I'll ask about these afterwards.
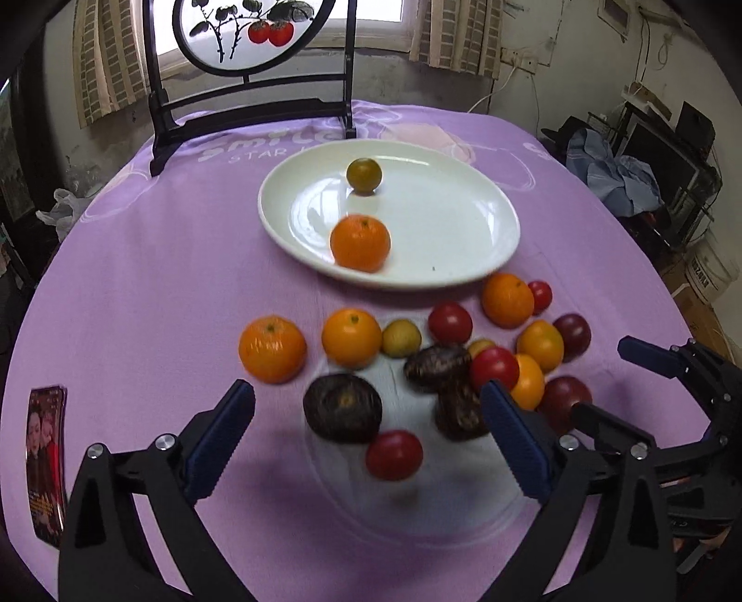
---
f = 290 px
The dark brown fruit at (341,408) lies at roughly 14.7 cm from the camera.
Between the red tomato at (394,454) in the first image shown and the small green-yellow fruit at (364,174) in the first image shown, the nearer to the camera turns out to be the red tomato.
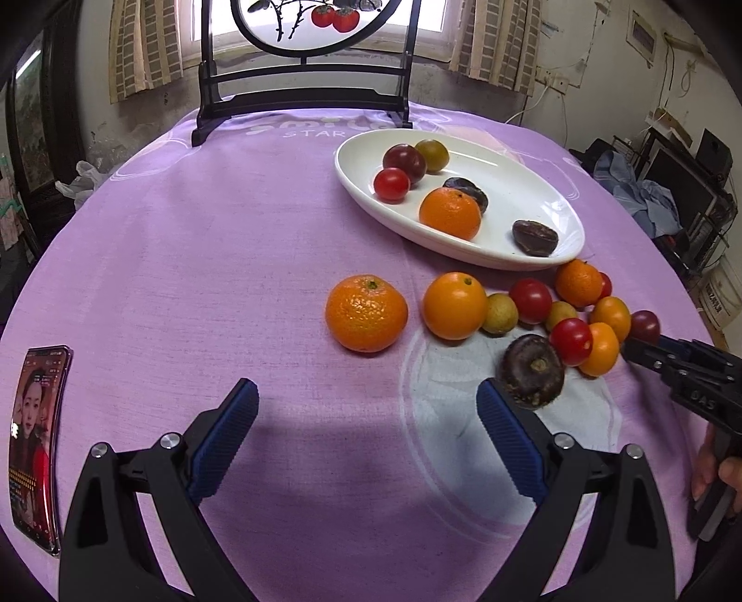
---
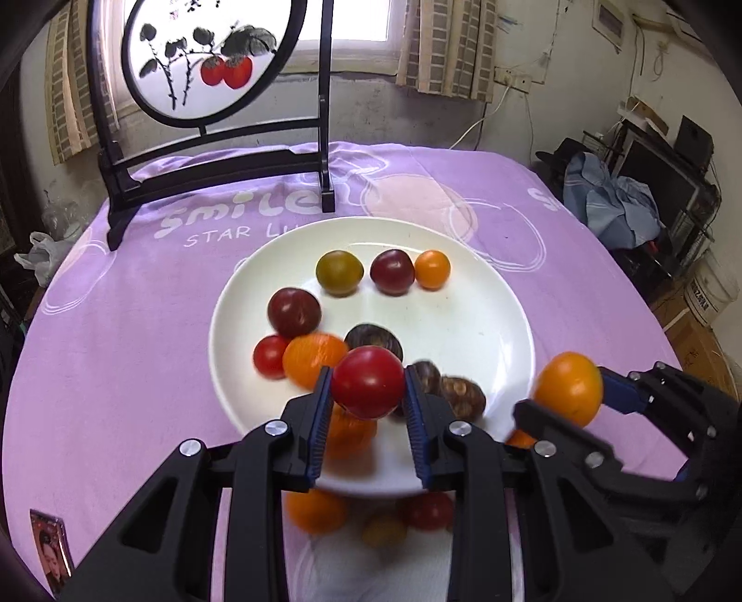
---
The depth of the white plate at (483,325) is 24.4 cm.
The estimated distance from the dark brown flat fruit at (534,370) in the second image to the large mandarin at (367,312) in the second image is 9.5 cm.
